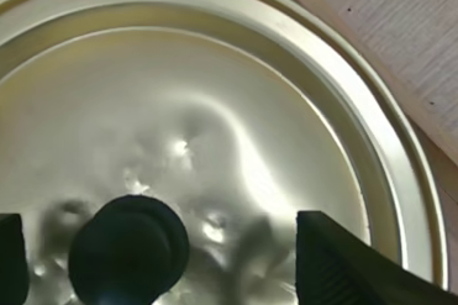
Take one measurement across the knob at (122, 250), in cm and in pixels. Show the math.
Physical size ≈ 2.3 cm
Opposite edges: (92, 218), (162, 293)
Apparent size = √((162 − 92)² + (293 − 218)²) = 103 px
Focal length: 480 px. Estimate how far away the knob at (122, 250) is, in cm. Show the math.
Depth = focal length × physical size ÷ apparent size = 480 × 2.3 ÷ 103 = 10.7 cm
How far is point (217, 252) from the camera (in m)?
0.131
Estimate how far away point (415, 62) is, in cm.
20.8
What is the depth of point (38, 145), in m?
0.140
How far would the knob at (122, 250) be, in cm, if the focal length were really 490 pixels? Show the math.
Depth = focal length × physical size ÷ apparent size = 490 × 2.3 ÷ 103 = 10.9 cm
